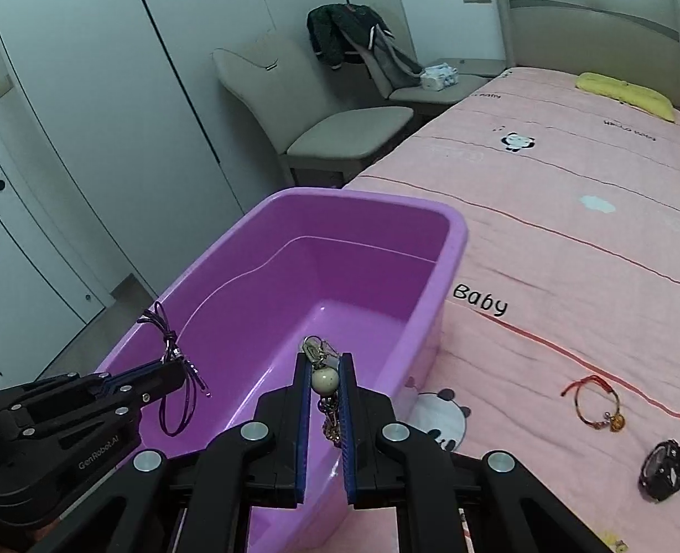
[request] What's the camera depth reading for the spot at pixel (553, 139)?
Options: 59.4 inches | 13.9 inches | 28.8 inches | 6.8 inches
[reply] 28.8 inches
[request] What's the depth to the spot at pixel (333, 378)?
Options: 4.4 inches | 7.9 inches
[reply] 4.4 inches
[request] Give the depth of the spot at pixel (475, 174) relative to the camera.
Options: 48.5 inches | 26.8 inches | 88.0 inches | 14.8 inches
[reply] 26.8 inches
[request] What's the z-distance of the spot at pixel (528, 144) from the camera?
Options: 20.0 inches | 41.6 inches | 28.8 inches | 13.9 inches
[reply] 28.8 inches
